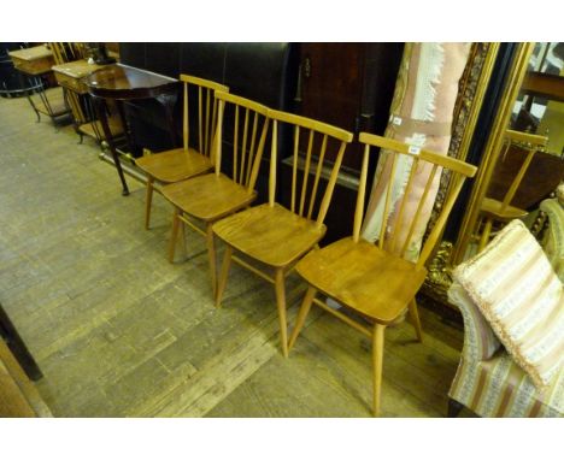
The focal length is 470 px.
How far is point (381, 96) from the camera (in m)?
1.59
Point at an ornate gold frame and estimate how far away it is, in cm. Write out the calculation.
Location: (488, 157)
Endpoints: (438, 299), (498, 43)
Span in the image = sqrt((498 - 438)^2 + (299 - 43)^2) = 263 px
Physical span: about 82.2 cm
Distance from the camera = focal length * physical span / span in the image = 470 * 82.2 / 263 = 146.9 cm
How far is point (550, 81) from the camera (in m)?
1.40
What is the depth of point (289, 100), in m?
1.83
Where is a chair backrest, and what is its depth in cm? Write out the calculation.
Location: (401, 217)
Endpoints: (398, 254), (416, 147)
Span in the image = sqrt((416 - 398)^2 + (254 - 147)^2) = 109 px
Physical span: about 34.2 cm
Distance from the camera = focal length * physical span / span in the image = 470 * 34.2 / 109 = 147.5 cm
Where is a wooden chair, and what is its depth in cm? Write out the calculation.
Location: (381, 263)
Endpoints: (374, 412), (424, 152)
Span in the image = sqrt((424 - 374)^2 + (412 - 152)^2) = 265 px
Physical span: about 82.3 cm
Distance from the camera = focal length * physical span / span in the image = 470 * 82.3 / 265 = 146.0 cm
